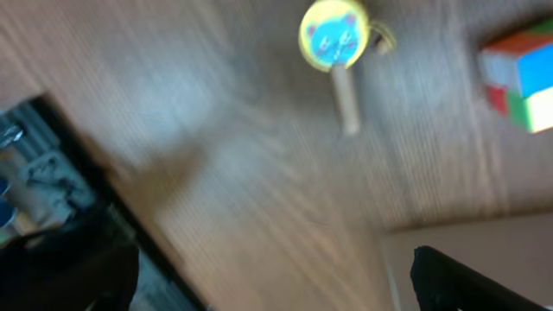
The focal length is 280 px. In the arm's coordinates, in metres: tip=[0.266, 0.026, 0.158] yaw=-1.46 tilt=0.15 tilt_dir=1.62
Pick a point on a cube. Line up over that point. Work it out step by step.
Cube: at (517, 57)
Where the gripper would land: (307, 112)
Error right in the picture ≈ 0.123 m
Error up in the picture ≈ 0.055 m
Picture right, in the arm's axes = (cos(yaw), sin(yaw)) = (cos(-1.46), sin(-1.46)) = (0.111, -0.994)
Picture up, in the arm's axes = (-sin(yaw), cos(yaw)) = (0.994, 0.111)
Move = error right * picture right + error up * picture up = 0.123 * (0.111, -0.994) + 0.055 * (0.994, 0.111) = (0.068, -0.116) m
Target = tip + move = (0.266, 0.026) + (0.068, -0.116) = (0.334, -0.090) m
Distance to move = sqrt(0.068^2 + (-0.116)^2) = 0.134 m
Already lined up (within 0.02 m)? 0.134 >= 0.02, so no
